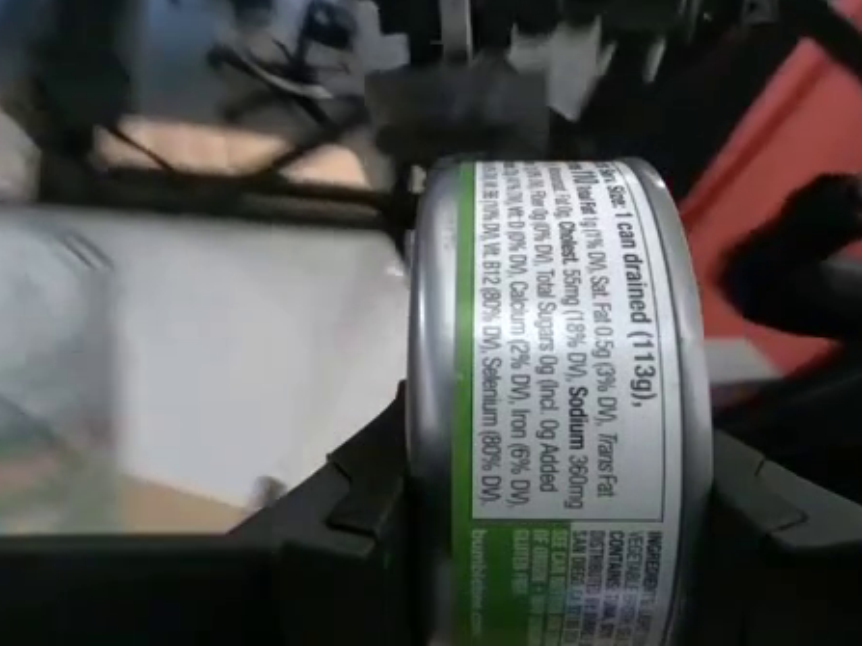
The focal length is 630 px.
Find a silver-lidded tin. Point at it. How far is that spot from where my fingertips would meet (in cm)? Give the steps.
Where the fingertips would meet: pixel (521, 414), depth ~ 11.0 cm
Silver-lidded tin: pixel (558, 359), depth ~ 6.9 cm
Forward = object depth - fingertip depth = 6.9 - 11.0 = -4.1 cm
Right of the fingertips ~ 0.0 cm
Down from the fingertips ~ -1.3 cm
Distance = sqrt(forward**2 + right**2 + down**2) = sqrt((-4.1)**2 + 0.0**2 + (-1.3)**2) = 4.3 cm
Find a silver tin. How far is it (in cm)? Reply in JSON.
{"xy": [438, 238], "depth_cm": 7.9}
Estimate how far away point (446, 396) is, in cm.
6.9
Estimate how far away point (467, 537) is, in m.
0.068
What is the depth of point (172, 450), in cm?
50.2
